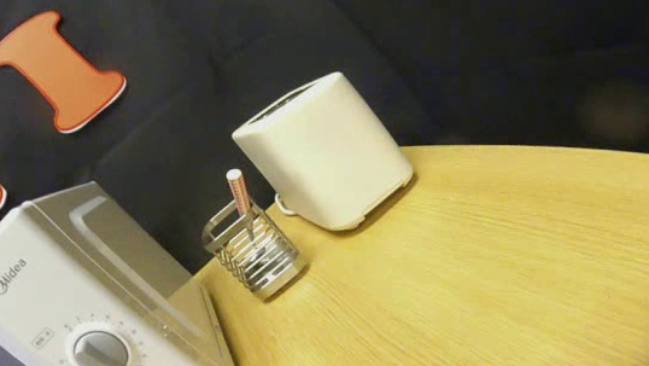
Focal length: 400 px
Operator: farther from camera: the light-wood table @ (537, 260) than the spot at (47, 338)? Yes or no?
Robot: yes
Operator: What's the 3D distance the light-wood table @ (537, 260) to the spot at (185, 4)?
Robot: 72.3 cm
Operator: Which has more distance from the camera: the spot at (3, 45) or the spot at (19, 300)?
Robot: the spot at (3, 45)
